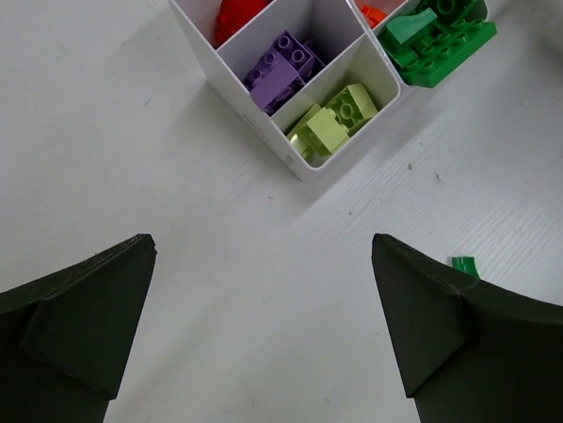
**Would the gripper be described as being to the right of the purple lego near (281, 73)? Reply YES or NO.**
NO.

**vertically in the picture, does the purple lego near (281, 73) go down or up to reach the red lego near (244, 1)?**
up

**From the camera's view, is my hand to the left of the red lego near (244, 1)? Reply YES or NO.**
NO.

